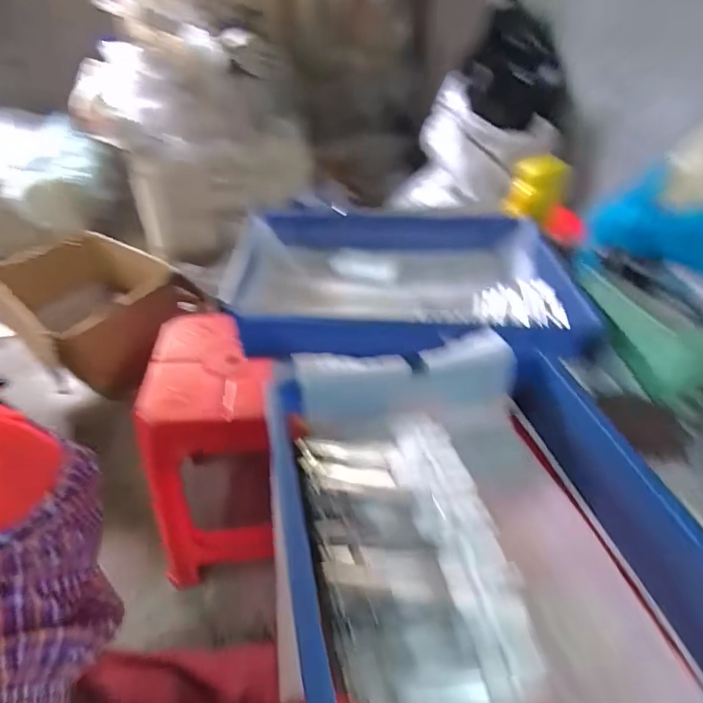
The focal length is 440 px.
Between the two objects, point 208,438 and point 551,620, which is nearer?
point 551,620

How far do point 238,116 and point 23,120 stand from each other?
3.557 ft

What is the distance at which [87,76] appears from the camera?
40.25 inches

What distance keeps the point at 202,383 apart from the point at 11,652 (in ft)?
1.567

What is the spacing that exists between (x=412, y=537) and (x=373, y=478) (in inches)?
2.14

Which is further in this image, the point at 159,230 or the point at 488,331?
the point at 159,230

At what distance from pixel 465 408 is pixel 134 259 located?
3.242ft

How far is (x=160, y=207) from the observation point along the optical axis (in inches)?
44.02

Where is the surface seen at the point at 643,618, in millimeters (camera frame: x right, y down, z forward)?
(209, 191, 315)

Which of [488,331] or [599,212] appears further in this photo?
[599,212]

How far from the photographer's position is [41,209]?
1.554 metres

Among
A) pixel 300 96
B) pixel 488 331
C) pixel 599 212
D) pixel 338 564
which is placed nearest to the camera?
pixel 338 564

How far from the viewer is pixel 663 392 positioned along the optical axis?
0.468 m

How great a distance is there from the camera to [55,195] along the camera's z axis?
1.578 meters

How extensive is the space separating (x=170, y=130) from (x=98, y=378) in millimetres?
610

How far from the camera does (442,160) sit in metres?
1.082

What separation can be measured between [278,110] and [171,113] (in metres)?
0.341

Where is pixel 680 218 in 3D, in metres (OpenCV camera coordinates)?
(0.369, -0.149, 0.492)

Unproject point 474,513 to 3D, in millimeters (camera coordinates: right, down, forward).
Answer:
(85, 113, 304)

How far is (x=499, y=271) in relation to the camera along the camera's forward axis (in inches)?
28.27

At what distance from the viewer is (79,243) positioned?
116.5 cm

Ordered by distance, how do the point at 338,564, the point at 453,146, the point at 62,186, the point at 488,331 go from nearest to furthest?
the point at 338,564 < the point at 488,331 < the point at 453,146 < the point at 62,186

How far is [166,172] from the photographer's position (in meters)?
1.064
